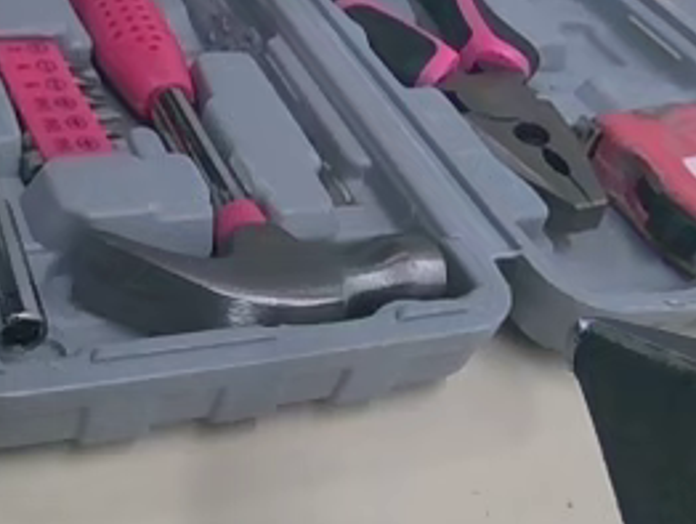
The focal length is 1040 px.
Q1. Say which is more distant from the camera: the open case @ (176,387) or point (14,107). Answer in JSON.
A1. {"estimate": "point (14,107)"}

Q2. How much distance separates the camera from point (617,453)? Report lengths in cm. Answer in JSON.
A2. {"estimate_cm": 10.1}

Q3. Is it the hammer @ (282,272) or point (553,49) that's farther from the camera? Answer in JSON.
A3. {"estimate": "point (553,49)"}

